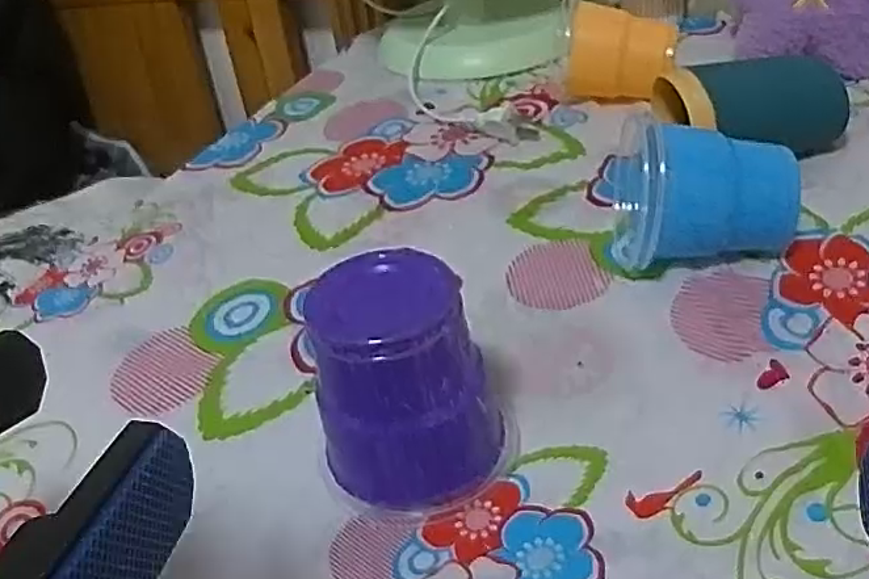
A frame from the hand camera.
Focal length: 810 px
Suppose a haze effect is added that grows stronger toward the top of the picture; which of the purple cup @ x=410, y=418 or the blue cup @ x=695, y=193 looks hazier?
the blue cup
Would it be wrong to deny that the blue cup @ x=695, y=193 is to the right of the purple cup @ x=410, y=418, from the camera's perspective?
yes
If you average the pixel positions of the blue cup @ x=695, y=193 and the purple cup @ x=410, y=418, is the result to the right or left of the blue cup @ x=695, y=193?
left
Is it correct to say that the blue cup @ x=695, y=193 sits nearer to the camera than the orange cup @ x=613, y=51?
yes
